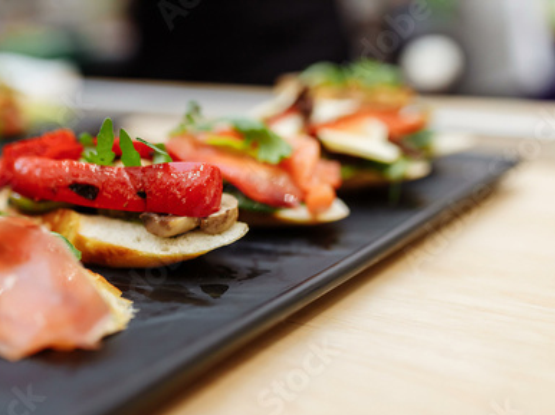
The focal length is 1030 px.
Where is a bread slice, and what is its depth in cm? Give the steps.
Location: (132, 240)
Endpoints: (40, 220), (240, 237)
Span in pixels = √((240 − 40)² + (237 − 220)²) = 201 px
Actual span ≈ 6.8 cm
Depth = focal length × actual span / span in pixels = 1030 × 6.8 / 201 = 34.8 cm
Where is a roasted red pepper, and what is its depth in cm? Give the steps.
Location: (122, 185)
Endpoints: (12, 178), (222, 191)
Span in pixels = √((222 − 12)² + (191 − 178)²) = 210 px
Actual span ≈ 7.0 cm
Depth = focal length × actual span / span in pixels = 1030 × 7.0 / 210 = 34.3 cm
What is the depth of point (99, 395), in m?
0.267
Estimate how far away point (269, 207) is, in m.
0.386
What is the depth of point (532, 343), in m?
0.316
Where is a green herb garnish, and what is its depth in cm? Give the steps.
Location: (248, 131)
Endpoints: (184, 118), (291, 152)
Span in pixels = √((291 − 184)² + (152 − 118)²) = 112 px
Actual span ≈ 4.3 cm
Depth = focal length × actual span / span in pixels = 1030 × 4.3 / 112 = 39.5 cm
